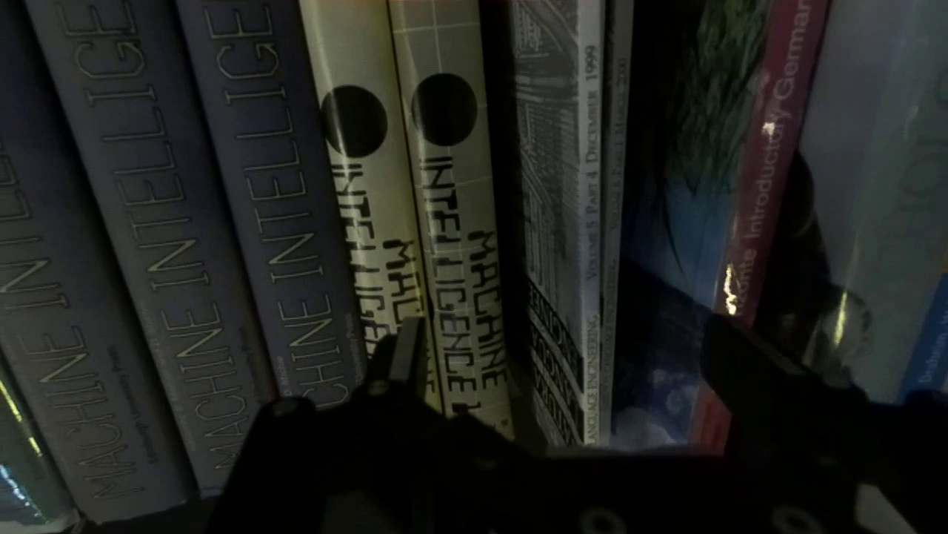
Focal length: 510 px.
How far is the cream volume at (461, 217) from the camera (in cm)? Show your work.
Actual span: about 2.9 cm
Edges: (417, 223), (495, 214)
Span in pixels = sqrt((495 - 417)^2 + (223 - 214)^2) = 79 px
Distance = focal length * actual span / span in pixels = 510 * 2.9 / 79 = 18.7 cm
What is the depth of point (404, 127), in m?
0.175
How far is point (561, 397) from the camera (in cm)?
19.6
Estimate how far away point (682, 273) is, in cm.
17.6
